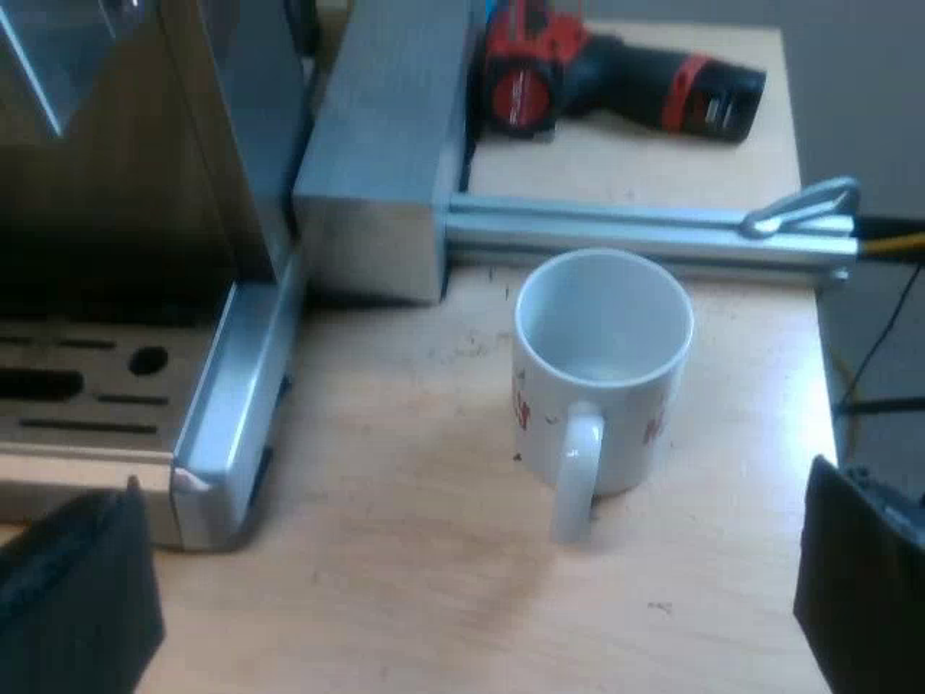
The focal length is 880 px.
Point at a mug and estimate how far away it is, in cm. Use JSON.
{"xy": [600, 362], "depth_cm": 47.4}
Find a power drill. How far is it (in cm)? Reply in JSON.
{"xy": [622, 80], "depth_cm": 62.1}
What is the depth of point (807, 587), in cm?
10.6
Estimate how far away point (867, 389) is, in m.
1.516
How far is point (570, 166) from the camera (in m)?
0.615
